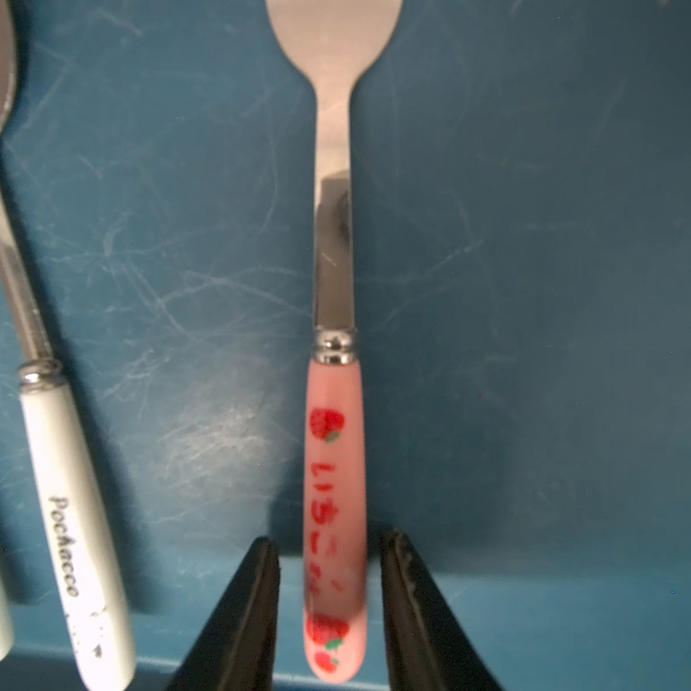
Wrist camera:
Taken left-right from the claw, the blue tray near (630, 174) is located 5.3 cm right.
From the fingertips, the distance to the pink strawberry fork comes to 10.4 cm.
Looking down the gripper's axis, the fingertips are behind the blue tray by 1.4 cm.
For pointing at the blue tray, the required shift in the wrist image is up.
